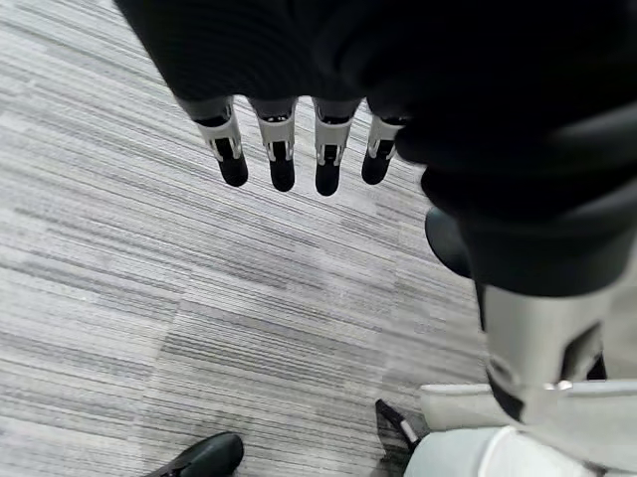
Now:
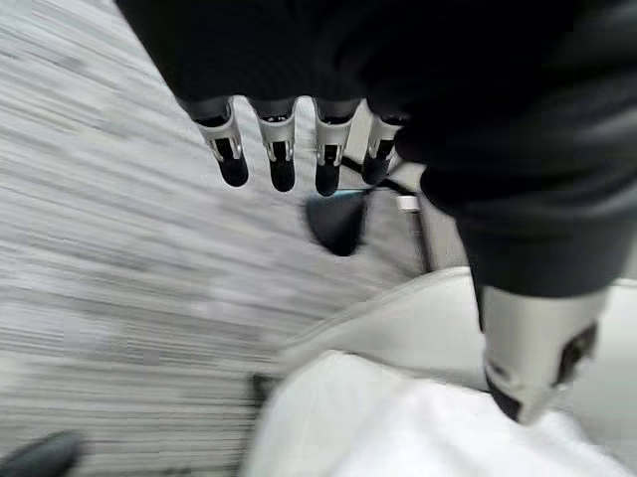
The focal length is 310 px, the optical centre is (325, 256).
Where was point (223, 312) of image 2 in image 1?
[352, 335]
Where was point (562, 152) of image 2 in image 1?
on the gripper
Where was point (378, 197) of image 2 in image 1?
hidden
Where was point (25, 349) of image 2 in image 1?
[203, 359]
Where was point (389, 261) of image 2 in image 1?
hidden
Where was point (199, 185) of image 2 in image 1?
[333, 205]
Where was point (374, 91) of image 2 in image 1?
on the gripper
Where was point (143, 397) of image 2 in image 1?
[287, 410]
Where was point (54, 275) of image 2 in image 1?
[223, 295]
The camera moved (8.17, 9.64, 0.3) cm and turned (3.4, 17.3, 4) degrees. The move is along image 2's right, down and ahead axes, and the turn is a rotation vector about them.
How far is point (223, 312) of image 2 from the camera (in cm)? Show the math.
In image 1: (352, 335)
Lens distortion: small
Corrected for the turn = (352, 335) rotated by (-3.4, -17.3, -4) degrees = (263, 358)
Parallax in y = 358 - 312 = 46 px
Pixels from centre = 358 - 256 = 102 px
Depth = (focal length * move down - pixels from centre * move ahead) / parallax = (310 * 9.64 - 102 * 0.3) / 46 = (2988.4 - 30.6) / 46 = 2957.8 / 46 = 64.3 cm
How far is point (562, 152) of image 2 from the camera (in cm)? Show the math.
In image 1: it moves with the camera, so can't triangulate
Estimated depth ≈ 5.0 cm
